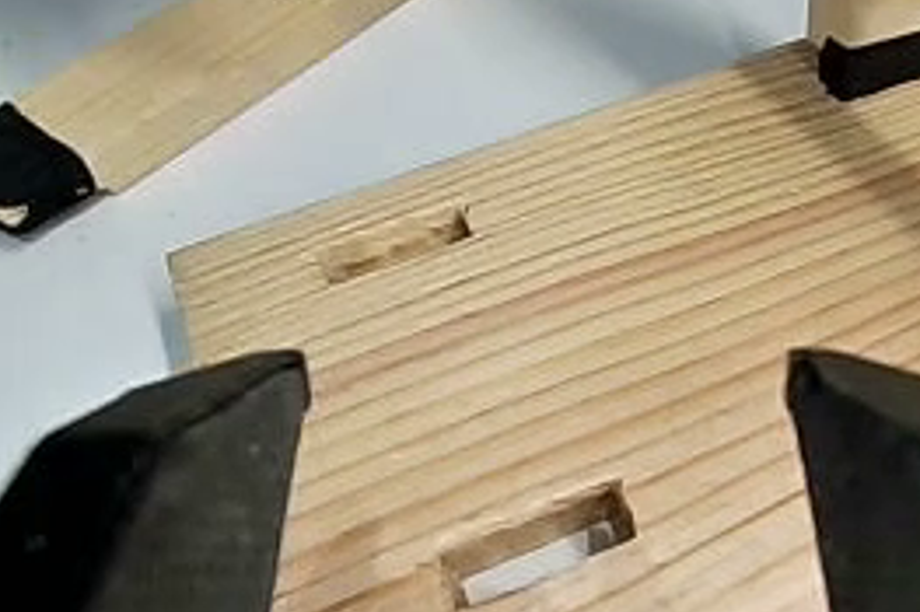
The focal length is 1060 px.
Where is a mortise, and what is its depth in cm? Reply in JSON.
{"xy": [550, 543], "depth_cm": 19.8}
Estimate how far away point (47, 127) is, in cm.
29.4
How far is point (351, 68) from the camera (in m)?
0.33
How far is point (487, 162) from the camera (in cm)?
26.2
